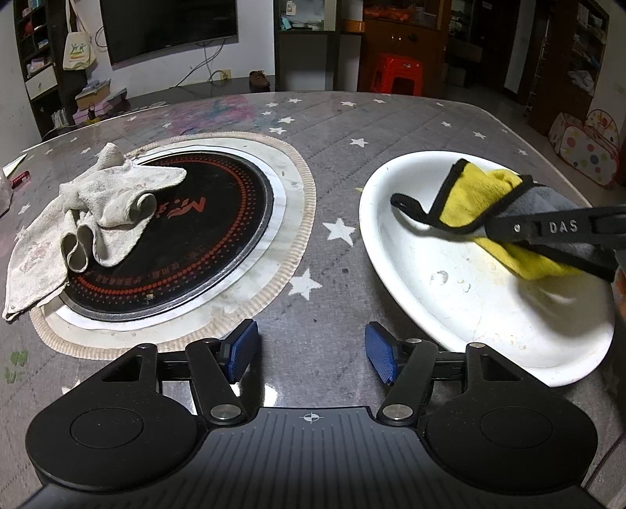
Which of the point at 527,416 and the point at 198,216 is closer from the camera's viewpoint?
the point at 527,416

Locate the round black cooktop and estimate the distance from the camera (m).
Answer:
(187, 234), 0.228 m

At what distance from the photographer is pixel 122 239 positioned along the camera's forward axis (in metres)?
0.220

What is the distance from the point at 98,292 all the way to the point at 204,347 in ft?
0.518

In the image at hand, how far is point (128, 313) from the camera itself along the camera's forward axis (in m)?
0.174

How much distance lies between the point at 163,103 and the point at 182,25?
0.649m

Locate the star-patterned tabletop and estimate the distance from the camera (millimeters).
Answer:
[333,165], 294 millimeters

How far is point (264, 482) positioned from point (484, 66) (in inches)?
200.51

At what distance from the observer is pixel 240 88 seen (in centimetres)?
165.0

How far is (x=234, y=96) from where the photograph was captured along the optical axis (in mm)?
463

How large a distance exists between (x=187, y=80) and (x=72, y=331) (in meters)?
2.301

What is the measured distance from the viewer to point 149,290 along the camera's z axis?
189 millimetres

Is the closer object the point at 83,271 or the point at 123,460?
the point at 123,460

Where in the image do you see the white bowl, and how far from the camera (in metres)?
(462,297), 0.181 metres

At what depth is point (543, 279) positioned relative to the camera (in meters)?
0.188

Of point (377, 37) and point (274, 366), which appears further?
point (377, 37)

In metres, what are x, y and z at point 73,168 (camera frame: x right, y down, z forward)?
(-0.359, -0.134, 0.317)

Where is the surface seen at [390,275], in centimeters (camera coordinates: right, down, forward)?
(4.0, 0.9, 14.5)

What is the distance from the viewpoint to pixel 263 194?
10.35 inches

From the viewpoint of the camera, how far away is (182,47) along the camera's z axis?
1.587m
